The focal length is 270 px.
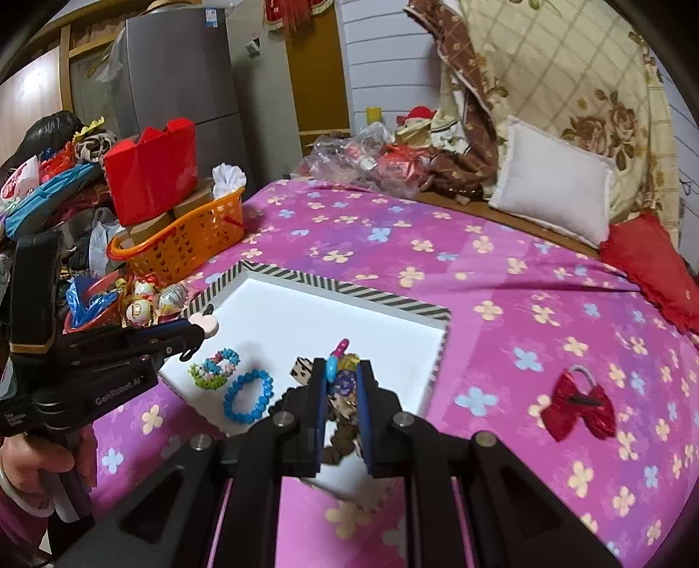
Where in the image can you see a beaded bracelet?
[344, 372]

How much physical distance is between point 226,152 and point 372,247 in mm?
1085

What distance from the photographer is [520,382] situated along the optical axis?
23.6 centimetres

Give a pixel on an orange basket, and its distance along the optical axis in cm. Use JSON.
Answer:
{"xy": [183, 244], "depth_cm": 44.9}

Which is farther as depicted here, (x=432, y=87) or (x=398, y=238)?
(x=432, y=87)

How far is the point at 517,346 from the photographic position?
27.3 cm

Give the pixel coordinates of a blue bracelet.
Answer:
[247,396]

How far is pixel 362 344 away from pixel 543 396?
0.743 ft

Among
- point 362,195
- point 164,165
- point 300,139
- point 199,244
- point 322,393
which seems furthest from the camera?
point 300,139

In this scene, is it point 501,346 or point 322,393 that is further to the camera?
point 501,346

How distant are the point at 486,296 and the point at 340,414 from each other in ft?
0.874

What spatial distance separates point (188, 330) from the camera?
0.184m

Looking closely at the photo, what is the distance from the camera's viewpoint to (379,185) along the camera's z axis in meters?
0.752

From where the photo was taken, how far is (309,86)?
1.002m

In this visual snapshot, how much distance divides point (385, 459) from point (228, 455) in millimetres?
46

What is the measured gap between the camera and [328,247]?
1.609ft

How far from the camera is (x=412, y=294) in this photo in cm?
35.4

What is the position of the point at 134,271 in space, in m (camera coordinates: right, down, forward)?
(-0.393, -0.052, 0.405)

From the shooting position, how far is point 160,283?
16.19 inches

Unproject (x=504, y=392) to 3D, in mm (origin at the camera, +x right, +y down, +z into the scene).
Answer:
(179, 100, 233)

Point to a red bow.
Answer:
(579, 408)
